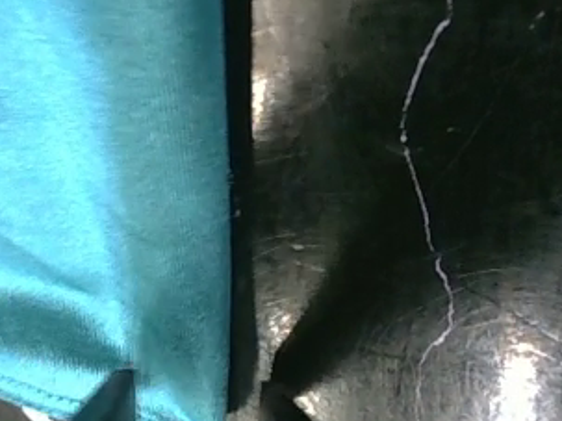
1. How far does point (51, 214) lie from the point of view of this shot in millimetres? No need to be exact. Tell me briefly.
Looks like 135 mm.
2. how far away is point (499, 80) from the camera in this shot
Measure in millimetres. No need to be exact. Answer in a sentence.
That's 100 mm.
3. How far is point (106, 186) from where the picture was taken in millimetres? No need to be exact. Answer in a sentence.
It's 126 mm away.
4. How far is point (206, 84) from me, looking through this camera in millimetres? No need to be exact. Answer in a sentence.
It's roughly 112 mm from the lens.
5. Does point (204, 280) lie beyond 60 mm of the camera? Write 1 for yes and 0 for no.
1
